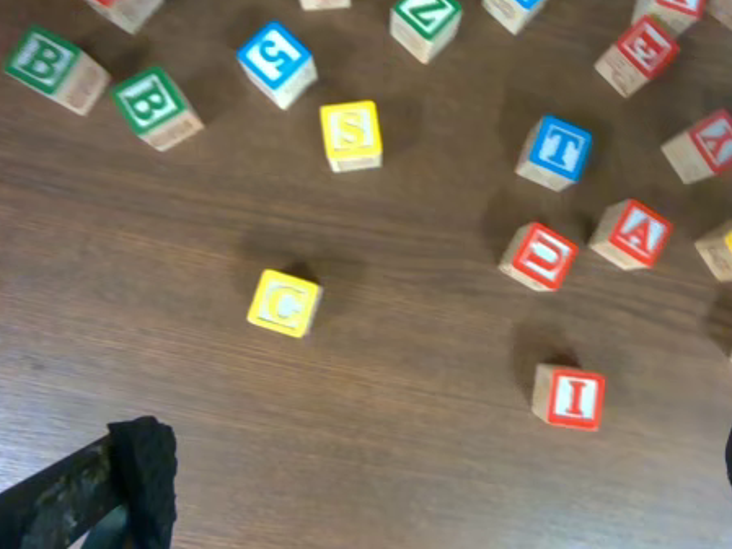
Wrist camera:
(1) The red-lettered cube @ x=542, y=253 remains still. In the picture, must the green-topped cube @ x=426, y=12 travel down or up to get to it?
Solution: Down
(2) Please say whether the green-topped cube @ x=426, y=12 appears left or right of the red-lettered cube @ x=542, y=253 in the photo.
Solution: Left
(3) Is the red-lettered cube @ x=542, y=253 thinner than 0.06m in width? True or false?
Solution: True
(4) If the red-lettered cube @ x=542, y=253 were picked up and set down at the yellow block @ x=289, y=295, which way would it have moved across the image: left or right?
Solution: Left
(5) Is the yellow block @ x=289, y=295 narrow enough for fingers limited to a 0.056m opening? True or false?
Solution: True
(6) The yellow block @ x=289, y=295 stays where it is. Does the green-topped cube @ x=426, y=12 need to move up or down in the image to get there?
Solution: Down
